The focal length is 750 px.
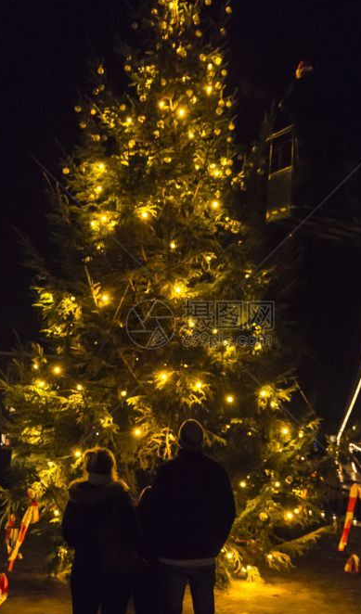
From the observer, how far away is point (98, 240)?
9.66 metres

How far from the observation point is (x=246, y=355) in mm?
9461

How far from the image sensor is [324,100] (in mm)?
22718

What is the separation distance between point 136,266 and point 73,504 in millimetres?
4566

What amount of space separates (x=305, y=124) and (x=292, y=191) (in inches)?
89.3

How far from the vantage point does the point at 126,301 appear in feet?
31.2

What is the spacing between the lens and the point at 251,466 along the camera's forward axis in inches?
359

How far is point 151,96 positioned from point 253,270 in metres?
2.60

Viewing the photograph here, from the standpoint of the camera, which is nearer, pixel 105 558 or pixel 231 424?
pixel 105 558

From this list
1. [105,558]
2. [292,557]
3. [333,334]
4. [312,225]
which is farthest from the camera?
[333,334]

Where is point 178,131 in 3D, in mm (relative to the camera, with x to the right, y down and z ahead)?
(-22, -2267, 9701)

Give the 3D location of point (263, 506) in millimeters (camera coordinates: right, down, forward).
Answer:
(1017, 2463, 9123)

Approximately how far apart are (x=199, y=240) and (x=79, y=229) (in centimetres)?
161

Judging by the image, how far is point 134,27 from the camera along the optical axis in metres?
10.0

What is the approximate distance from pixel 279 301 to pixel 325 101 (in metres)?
14.4

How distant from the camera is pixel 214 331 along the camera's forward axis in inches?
367

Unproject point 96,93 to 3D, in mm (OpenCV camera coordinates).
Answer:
(-1106, -2805, 9907)

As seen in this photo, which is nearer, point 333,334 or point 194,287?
point 194,287

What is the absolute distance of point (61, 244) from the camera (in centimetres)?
978

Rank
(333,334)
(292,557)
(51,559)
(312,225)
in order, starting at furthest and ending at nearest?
(333,334) → (312,225) → (292,557) → (51,559)

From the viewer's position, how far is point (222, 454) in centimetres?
918

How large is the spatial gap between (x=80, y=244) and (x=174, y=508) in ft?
17.9

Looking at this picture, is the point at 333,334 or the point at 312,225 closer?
the point at 312,225
